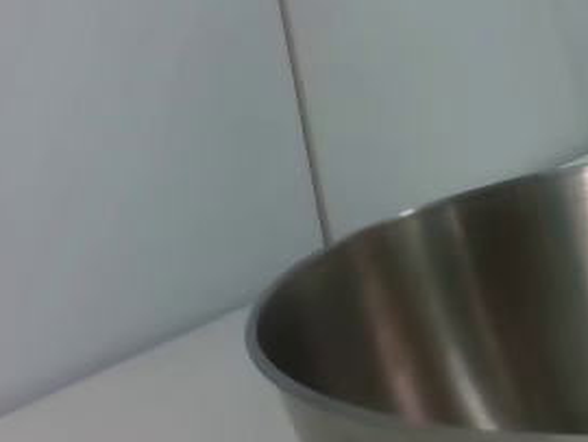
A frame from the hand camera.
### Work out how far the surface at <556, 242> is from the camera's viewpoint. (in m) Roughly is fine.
0.40

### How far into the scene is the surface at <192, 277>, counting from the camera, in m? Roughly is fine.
0.66

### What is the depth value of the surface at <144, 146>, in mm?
637

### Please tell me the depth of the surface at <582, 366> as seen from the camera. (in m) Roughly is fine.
0.39

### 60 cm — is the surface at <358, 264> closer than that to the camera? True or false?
true

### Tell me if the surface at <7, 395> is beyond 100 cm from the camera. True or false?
false

